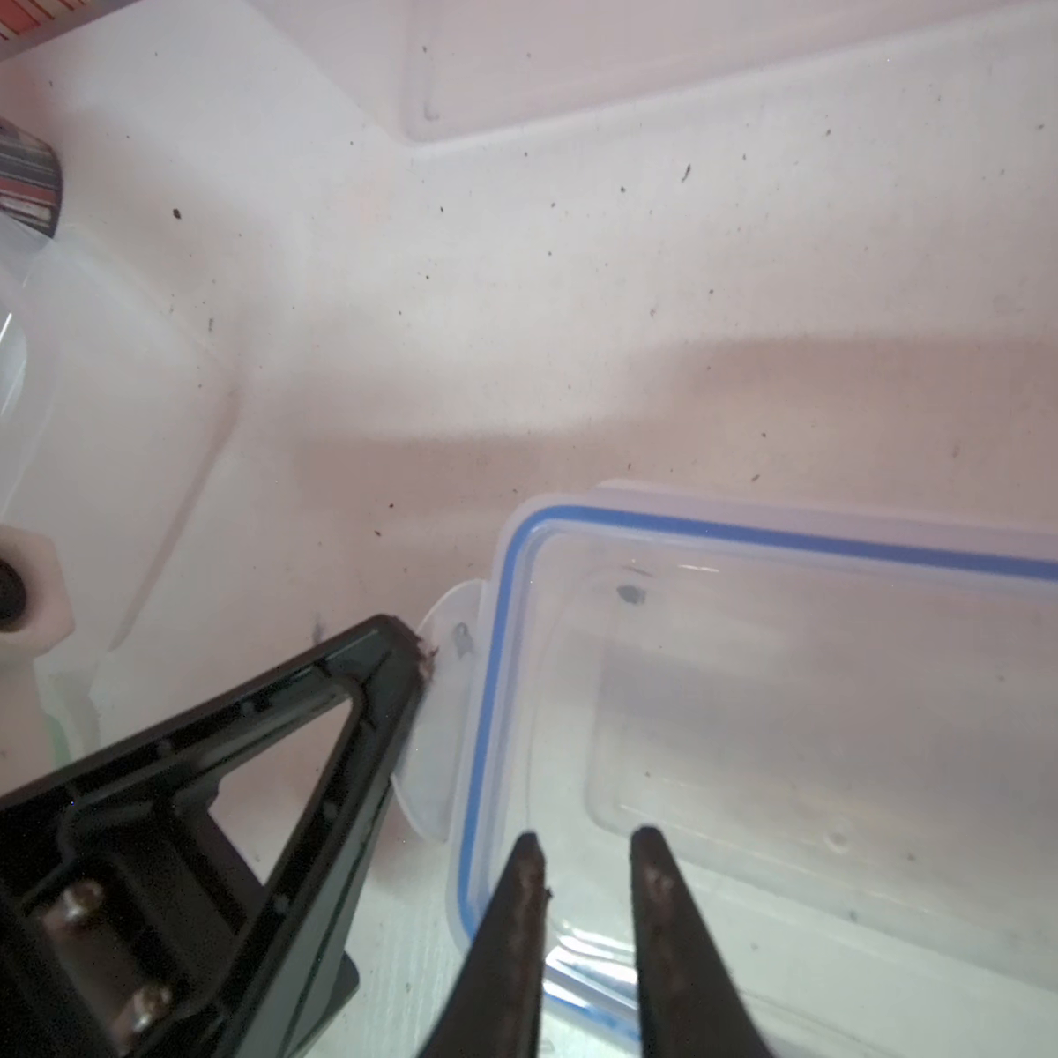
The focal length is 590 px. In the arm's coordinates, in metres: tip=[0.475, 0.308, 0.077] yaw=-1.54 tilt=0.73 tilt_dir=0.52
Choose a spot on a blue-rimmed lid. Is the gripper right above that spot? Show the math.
Blue-rimmed lid: at (1046, 791)
Spot straight below the gripper: (683, 780)
Offset right in the picture ≈ 0.077 m
Offset up in the picture ≈ 0.006 m
Picture right, in the arm's axes = (cos(yaw), sin(yaw)) = (cos(-1.54), sin(-1.54)) = (0.031, -1.000)
Picture up, in the arm's axes = (-sin(yaw), cos(yaw)) = (1.000, 0.031)
Move = offset right × picture right + offset up × picture up = 0.077 × (0.031, -1.000) + 0.006 × (1.000, 0.031) = (0.008, -0.077) m
Goal = tip + move = (0.475, 0.308) + (0.008, -0.077) = (0.483, 0.231) m
Length of the move = √(0.008² + (-0.077)²) = 0.077 m
Lined up (within 0.02 m)? 0.077 ≥ 0.02, so no
